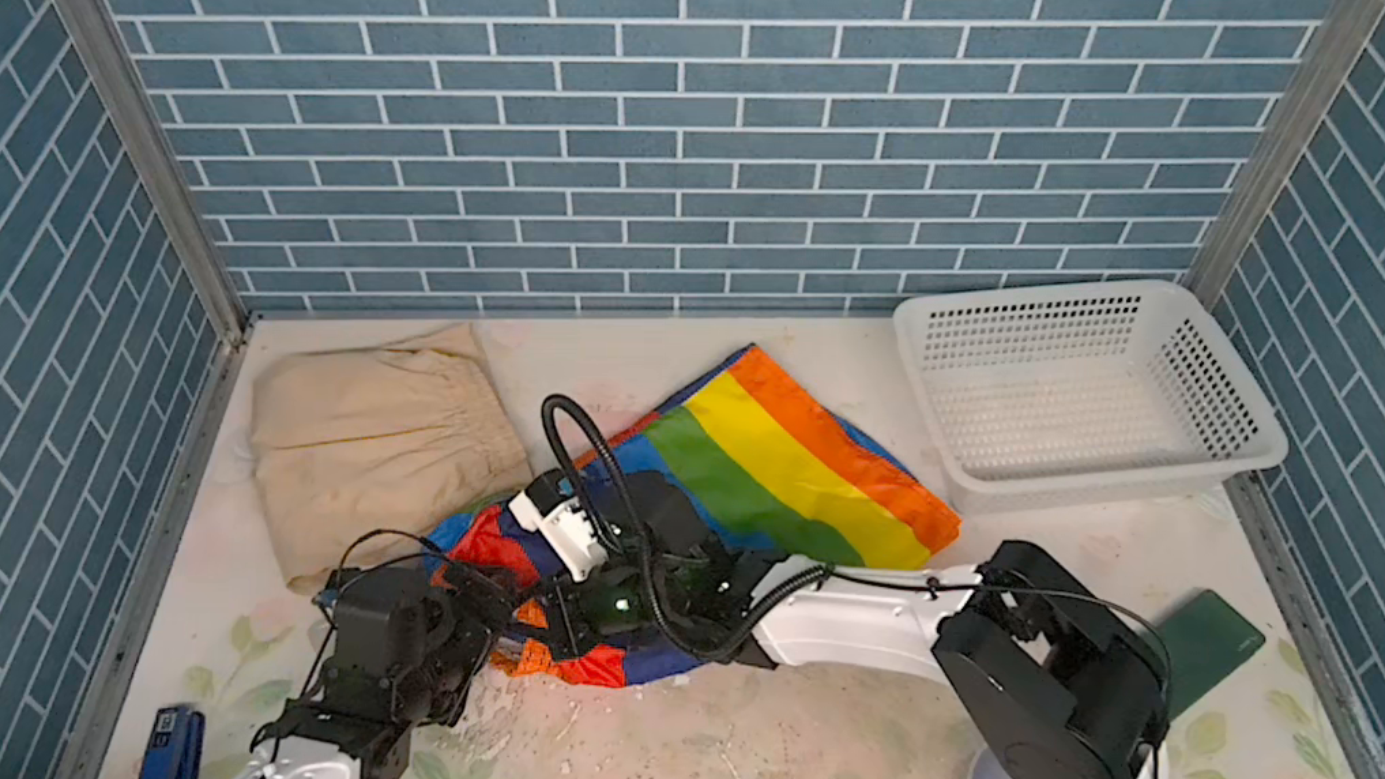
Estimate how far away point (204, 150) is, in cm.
109.1
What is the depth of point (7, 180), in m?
0.865
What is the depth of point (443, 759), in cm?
89.1
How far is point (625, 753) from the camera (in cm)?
89.2
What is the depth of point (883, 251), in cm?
120.3
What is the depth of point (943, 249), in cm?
121.4
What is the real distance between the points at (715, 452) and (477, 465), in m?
0.258
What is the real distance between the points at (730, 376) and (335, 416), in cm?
43.9
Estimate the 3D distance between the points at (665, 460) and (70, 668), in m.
0.606
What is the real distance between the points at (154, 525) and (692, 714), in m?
0.635
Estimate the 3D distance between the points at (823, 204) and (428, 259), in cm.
47.8
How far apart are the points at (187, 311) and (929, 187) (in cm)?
88.2
